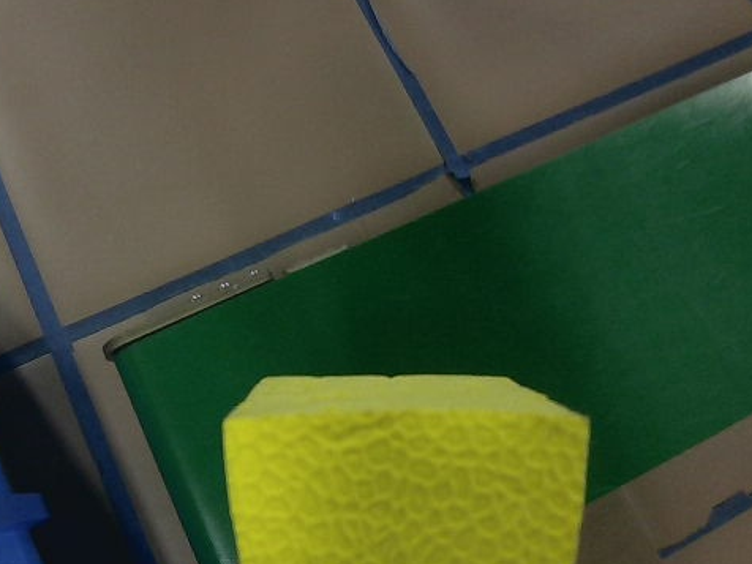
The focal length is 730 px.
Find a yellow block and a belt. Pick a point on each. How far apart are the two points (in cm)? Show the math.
Yellow block: pixel (402, 536), depth ≈ 13.0 cm
Belt: pixel (583, 340), depth ≈ 33.2 cm
Difference in the image plane ≈ 10.4 cm
Depth difference = 33.2 - 13.0 = 20.2 cm
Distance = √(difference in the image plane² + depth difference²) = √(10.4² + 20.2²) = 22.7 cm
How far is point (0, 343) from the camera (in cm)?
38.9
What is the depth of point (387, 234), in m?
0.341
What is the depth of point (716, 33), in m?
0.461
